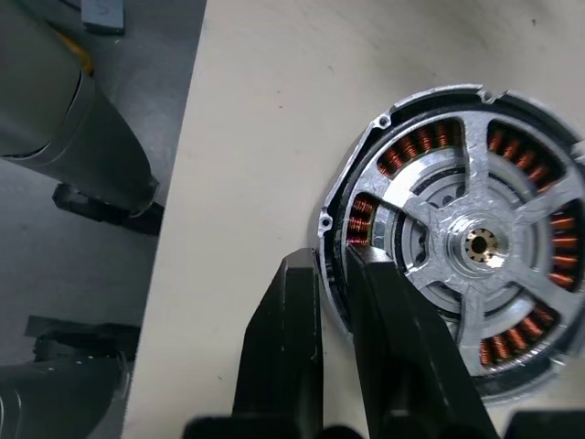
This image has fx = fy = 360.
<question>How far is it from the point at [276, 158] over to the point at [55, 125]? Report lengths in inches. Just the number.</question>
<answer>8.2</answer>
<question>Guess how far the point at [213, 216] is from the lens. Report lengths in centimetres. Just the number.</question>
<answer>12.8</answer>
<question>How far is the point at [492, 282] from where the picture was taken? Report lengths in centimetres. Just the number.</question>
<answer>12.4</answer>
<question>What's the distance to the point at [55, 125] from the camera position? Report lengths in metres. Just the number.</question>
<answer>0.259</answer>
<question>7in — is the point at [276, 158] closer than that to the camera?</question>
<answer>Yes</answer>
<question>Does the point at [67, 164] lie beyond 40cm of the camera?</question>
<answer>No</answer>
